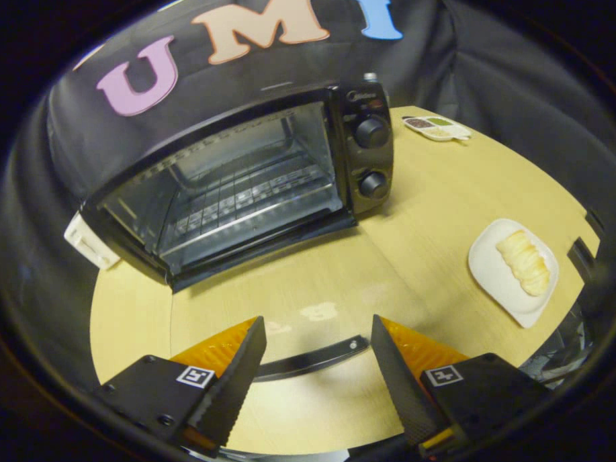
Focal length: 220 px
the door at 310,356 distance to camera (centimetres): 17
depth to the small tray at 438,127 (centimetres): 44
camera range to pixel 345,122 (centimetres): 18
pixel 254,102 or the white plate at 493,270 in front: pixel 254,102
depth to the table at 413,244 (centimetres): 25
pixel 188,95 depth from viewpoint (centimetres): 47
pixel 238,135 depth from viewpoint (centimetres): 37
